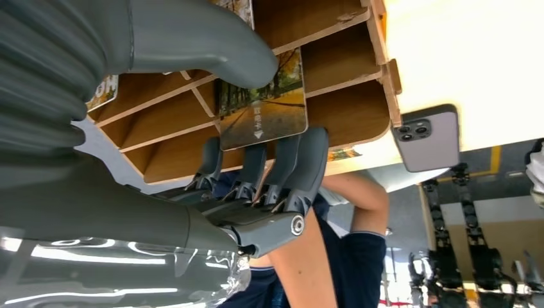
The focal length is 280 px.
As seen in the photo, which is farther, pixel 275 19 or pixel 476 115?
pixel 476 115

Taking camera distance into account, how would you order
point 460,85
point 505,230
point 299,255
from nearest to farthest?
point 460,85
point 299,255
point 505,230

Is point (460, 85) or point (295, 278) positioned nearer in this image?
point (460, 85)

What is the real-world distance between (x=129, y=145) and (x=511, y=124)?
0.431m

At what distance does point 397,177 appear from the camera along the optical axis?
2.592ft

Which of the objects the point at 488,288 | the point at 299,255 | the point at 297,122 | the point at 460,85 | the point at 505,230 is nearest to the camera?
the point at 297,122

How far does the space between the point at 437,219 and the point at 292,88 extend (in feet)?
7.269

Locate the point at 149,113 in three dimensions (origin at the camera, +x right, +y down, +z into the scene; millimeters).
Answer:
(-96, -35, 216)

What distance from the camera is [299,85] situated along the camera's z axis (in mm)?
141

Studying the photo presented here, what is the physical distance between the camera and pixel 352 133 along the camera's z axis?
6.07 inches

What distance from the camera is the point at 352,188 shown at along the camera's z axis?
2.432ft

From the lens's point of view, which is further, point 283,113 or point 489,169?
point 489,169

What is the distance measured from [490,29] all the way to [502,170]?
2.548 meters

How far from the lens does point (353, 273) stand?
2.311 feet

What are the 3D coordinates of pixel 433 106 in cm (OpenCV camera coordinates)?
(19.2, -6.0, 32.4)

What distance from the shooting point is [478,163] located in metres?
2.102

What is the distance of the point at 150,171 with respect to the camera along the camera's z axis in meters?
0.229

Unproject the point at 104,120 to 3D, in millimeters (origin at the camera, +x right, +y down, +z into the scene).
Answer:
(-117, -26, 193)

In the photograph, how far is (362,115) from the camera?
0.155 meters

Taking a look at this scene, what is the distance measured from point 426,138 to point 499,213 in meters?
3.037

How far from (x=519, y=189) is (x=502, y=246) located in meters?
0.542

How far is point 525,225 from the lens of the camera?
249.2 cm
